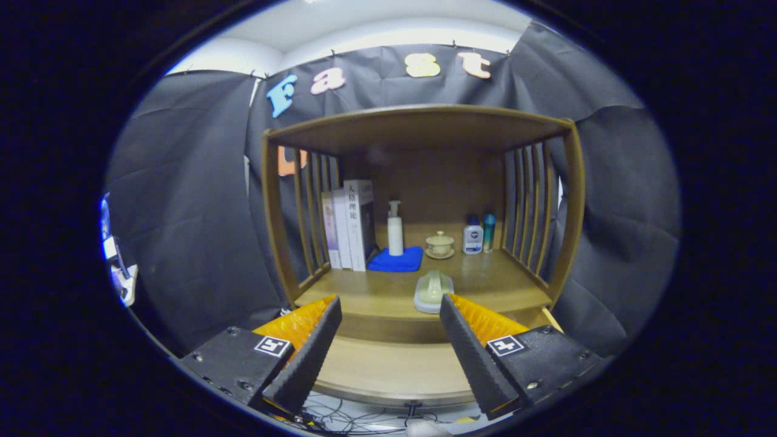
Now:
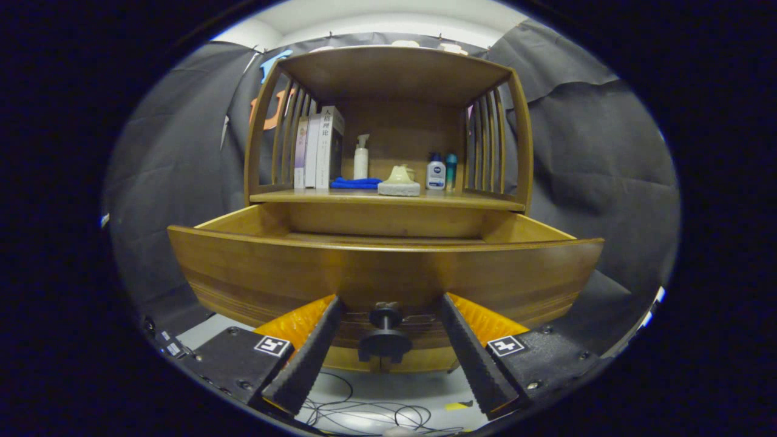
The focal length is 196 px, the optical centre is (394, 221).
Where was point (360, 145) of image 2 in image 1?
[393, 214]
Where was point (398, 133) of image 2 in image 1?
[432, 193]
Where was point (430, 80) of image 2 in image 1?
[465, 135]
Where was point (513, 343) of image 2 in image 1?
on the gripper
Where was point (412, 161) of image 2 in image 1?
[448, 223]
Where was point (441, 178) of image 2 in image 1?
[478, 243]
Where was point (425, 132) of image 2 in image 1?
[461, 189]
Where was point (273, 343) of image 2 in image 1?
on the gripper
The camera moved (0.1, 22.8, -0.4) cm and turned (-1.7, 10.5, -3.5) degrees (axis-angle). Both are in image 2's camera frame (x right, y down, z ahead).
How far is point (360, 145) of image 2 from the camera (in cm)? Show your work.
Same point in image 1: (393, 214)
Lens distortion: too large to triangulate
Estimated depth: about 58.1 cm
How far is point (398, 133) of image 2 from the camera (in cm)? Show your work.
Same point in image 1: (432, 193)
Lens distortion: too large to triangulate
Estimated depth: about 59.7 cm
